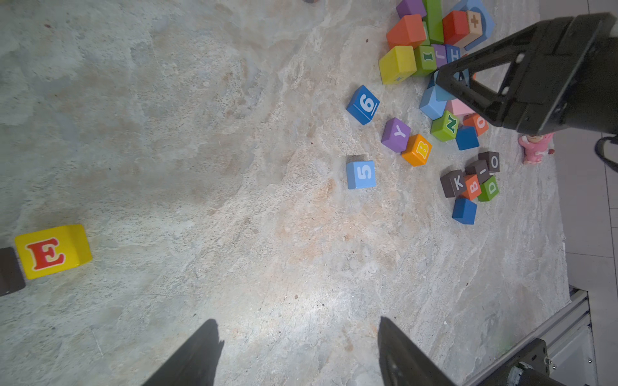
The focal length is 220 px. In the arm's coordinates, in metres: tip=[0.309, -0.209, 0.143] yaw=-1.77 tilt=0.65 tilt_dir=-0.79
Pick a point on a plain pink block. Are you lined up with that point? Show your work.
Plain pink block: pixel (455, 109)
Spot straight below the gripper: (249, 265)
Gap right in the image ≈ 0.290 m
Gap up in the image ≈ 0.189 m
Image right, in the arm's axes = (cos(yaw), sin(yaw)) = (cos(-1.77), sin(-1.77)) = (-0.198, -0.980)
Image up, in the arm's axes = (-sin(yaw), cos(yaw)) = (0.980, -0.198)
Move = gap right × image right + gap up × image up = 0.290 × (-0.198, -0.980) + 0.189 × (0.980, -0.198) = (0.128, -0.322) m
Goal = tip + move = (0.309, -0.209) + (0.128, -0.322) = (0.437, -0.531) m
Distance to move = √(0.128² + (-0.322)²) = 0.347 m
Lined up (within 0.02 m)? 0.347 ≥ 0.02, so no
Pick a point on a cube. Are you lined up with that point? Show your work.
Cube: pixel (396, 135)
Spot straight below the gripper: (249, 265)
Gap right in the image ≈ 0.177 m
Gap up in the image ≈ 0.139 m
Image right, in the arm's axes = (cos(yaw), sin(yaw)) = (cos(-1.77), sin(-1.77)) = (-0.198, -0.980)
Image up, in the arm's axes = (-sin(yaw), cos(yaw)) = (0.980, -0.198)
Move = gap right × image right + gap up × image up = 0.177 × (-0.198, -0.980) + 0.139 × (0.980, -0.198) = (0.101, -0.201) m
Goal = tip + move = (0.309, -0.209) + (0.101, -0.201) = (0.410, -0.410) m
Distance to move = √(0.101² + (-0.201)²) = 0.225 m
Lined up (within 0.02 m)? 0.225 ≥ 0.02, so no
